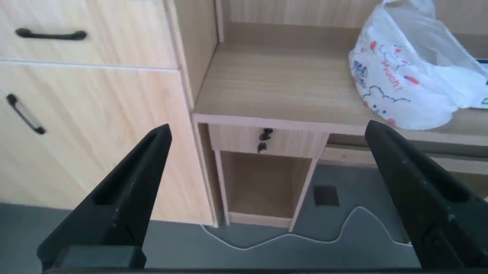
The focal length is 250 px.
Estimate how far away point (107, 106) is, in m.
0.515
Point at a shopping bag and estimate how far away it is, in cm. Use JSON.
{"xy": [411, 72], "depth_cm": 44.7}
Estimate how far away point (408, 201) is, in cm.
9.5
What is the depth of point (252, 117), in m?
0.507
